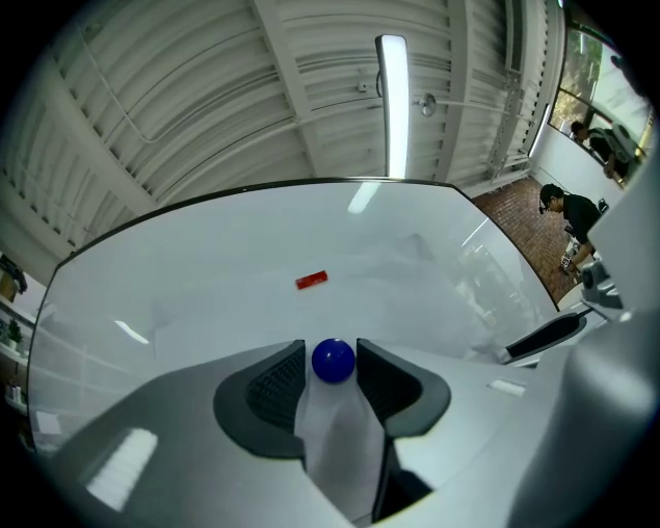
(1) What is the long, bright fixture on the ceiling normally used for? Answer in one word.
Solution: Lighting
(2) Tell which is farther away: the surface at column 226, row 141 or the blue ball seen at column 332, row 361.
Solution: surface at column 226, row 141
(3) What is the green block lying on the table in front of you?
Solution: The block on the table is red, not green.
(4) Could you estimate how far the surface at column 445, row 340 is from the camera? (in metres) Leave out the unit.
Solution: 0.114
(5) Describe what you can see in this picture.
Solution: A gripper with two dark fingers is at a ball over a shiny white table with a small red block on it, in a room with a ribbed white ceiling and people off to the right.
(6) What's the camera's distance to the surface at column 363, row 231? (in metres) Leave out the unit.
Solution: 0.155
